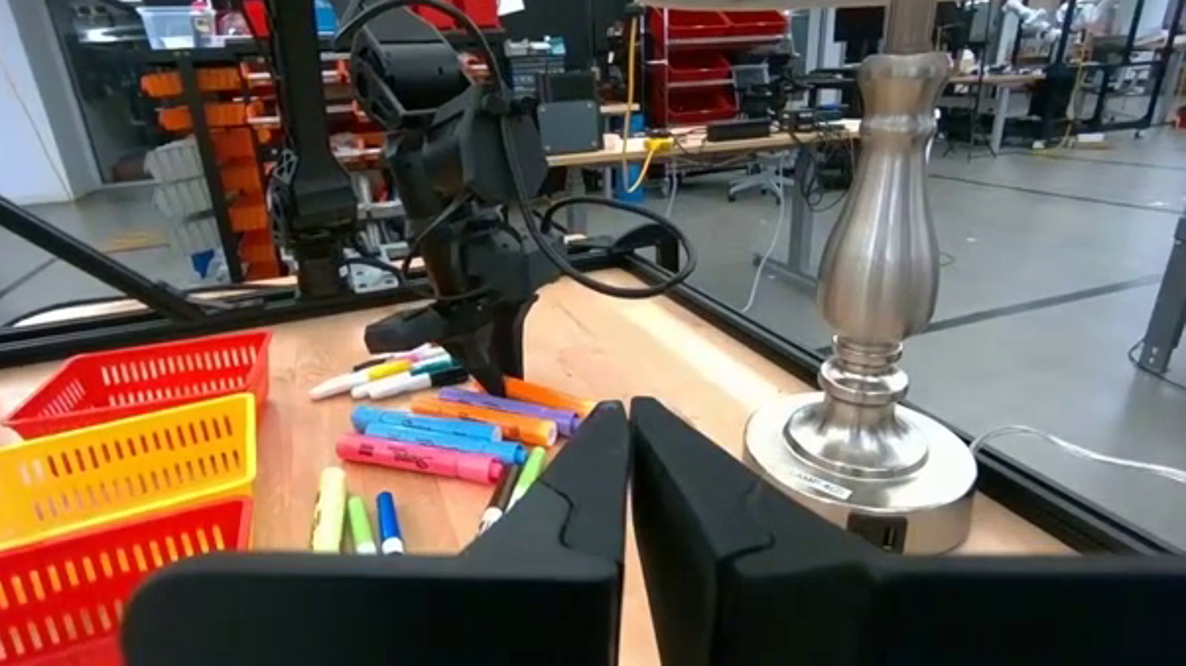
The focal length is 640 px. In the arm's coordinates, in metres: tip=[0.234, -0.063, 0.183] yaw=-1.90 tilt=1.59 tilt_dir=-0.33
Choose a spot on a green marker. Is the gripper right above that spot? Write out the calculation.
Green marker: at (361, 527)
Going straight down, the gripper lands: below the picture
Offset right in the picture ≈ -0.138 m
Offset up in the picture ≈ 0.209 m
Picture right, in the arm's axes = (cos(yaw), sin(yaw)) = (cos(-1.90), sin(-1.90)) = (-0.323, -0.946)
Picture up, in the arm's axes = (-sin(yaw), cos(yaw)) = (0.946, -0.323)
Move = offset right × picture right + offset up × picture up = -0.138 × (-0.323, -0.946) + 0.209 × (0.946, -0.323) = (0.242, 0.063) m
Target = tip + move = (0.234, -0.063) + (0.242, 0.063) = (0.476, 0.000) m
Length of the move = √(0.242² + 0.063²) = 0.250 m
Lined up (within 0.02 m)? 0.250 ≥ 0.02, so no
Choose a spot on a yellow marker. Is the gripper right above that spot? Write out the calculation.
Yellow marker: at (329, 501)
Going straight down, the gripper lands: below the picture
Offset right in the picture ≈ -0.160 m
Offset up in the picture ≈ 0.224 m
Picture right, in the arm's axes = (cos(yaw), sin(yaw)) = (cos(-1.90), sin(-1.90)) = (-0.323, -0.946)
Picture up, in the arm's axes = (-sin(yaw), cos(yaw)) = (0.946, -0.323)
Move = offset right × picture right + offset up × picture up = -0.160 × (-0.323, -0.946) + 0.224 × (0.946, -0.323) = (0.264, 0.079) m
Target = tip + move = (0.234, -0.063) + (0.264, 0.079) = (0.498, 0.016) m
Length of the move = √(0.264² + 0.079²) = 0.276 m
Lined up (within 0.02 m)? 0.276 ≥ 0.02, so no
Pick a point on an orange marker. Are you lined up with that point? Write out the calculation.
Orange marker: at (530, 430)
Going straight down, the gripper lands: below the picture
Offset right in the picture ≈ -0.043 m
Offset up in the picture ≈ 0.296 m
Picture right, in the arm's axes = (cos(yaw), sin(yaw)) = (cos(-1.90), sin(-1.90)) = (-0.323, -0.946)
Picture up, in the arm's axes = (-sin(yaw), cos(yaw)) = (0.946, -0.323)
Move = offset right × picture right + offset up × picture up = -0.043 × (-0.323, -0.946) + 0.296 × (0.946, -0.323) = (0.294, -0.055) m
Target = tip + move = (0.234, -0.063) + (0.294, -0.055) = (0.528, -0.118) m
Length of the move = √(0.294² + (-0.055)²) = 0.299 m
Lined up (within 0.02 m)? 0.299 ≥ 0.02, so no
